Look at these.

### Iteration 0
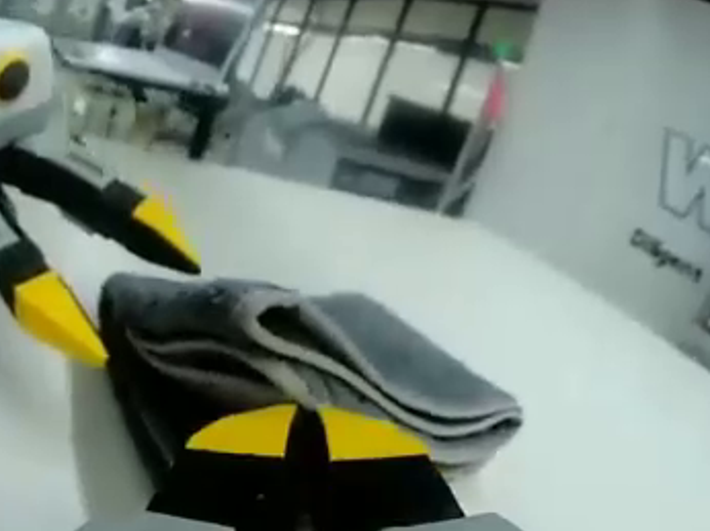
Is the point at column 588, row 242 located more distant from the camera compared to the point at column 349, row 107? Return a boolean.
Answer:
false

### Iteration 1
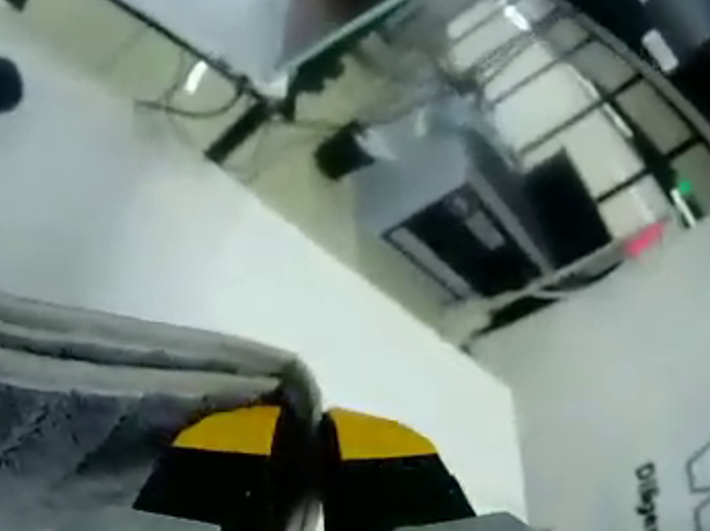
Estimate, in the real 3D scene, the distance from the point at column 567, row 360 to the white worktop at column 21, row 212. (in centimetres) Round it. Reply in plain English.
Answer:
A straight line from the point at column 567, row 360 to the white worktop at column 21, row 212 would be 265 cm long.
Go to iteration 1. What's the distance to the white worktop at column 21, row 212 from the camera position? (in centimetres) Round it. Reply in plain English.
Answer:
Seen from the camera, the white worktop at column 21, row 212 lies at a depth of 25 cm.
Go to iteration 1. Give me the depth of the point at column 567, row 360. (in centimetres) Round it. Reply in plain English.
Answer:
Looking through the camera, the point at column 567, row 360 is about 234 cm away.
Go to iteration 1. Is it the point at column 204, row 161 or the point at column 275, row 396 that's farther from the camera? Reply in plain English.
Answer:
Comparing how far the point at column 204, row 161 and the point at column 275, row 396 are from the camera, the farther is the point at column 204, row 161.
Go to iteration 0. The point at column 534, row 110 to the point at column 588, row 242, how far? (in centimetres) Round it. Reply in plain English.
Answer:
The Euclidean distance from the point at column 534, row 110 to the point at column 588, row 242 measures 98 cm.
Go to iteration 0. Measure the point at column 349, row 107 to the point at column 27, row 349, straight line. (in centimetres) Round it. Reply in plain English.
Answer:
Measured in 3D, the distance from the point at column 349, row 107 to the point at column 27, row 349 is 473 cm.
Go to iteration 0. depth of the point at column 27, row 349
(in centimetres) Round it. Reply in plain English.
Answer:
The z-distance from the camera to the point at column 27, row 349 is 18 cm.
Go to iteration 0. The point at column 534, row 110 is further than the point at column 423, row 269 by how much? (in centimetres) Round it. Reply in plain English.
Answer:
Along the optical axis, the point at column 534, row 110 is offset behind the point at column 423, row 269 by 211 cm.
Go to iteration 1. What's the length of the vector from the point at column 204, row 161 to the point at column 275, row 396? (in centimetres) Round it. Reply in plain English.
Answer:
The straight-line distance between the point at column 204, row 161 and the point at column 275, row 396 is 39 cm.
